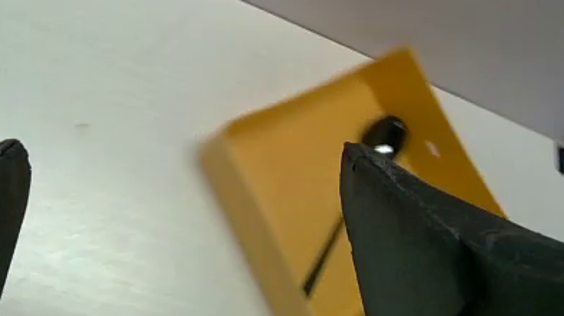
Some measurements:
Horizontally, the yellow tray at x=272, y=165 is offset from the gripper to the right.
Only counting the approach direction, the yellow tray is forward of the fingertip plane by 0.169 m.
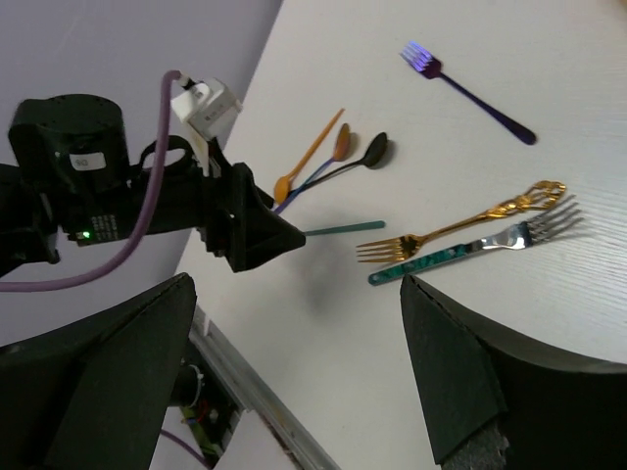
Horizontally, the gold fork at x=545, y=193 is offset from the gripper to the right.
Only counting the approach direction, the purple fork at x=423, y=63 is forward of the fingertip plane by 0.377 m.
